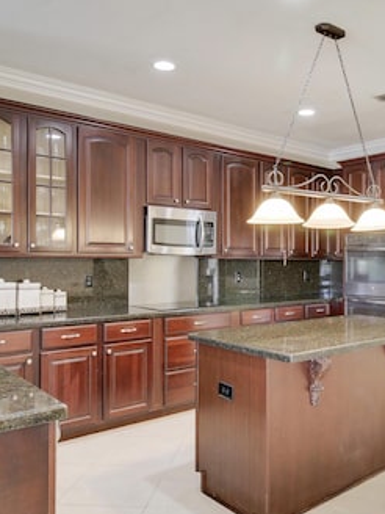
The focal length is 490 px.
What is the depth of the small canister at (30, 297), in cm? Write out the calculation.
Edge pixels: (27, 279), (27, 314)
Physical size ≈ 26.1 cm
Apparent size = 314 - 279 = 35 px
Depth = focal length * physical size / apparent size = 490 * 26.1 / 35 = 365.4 cm
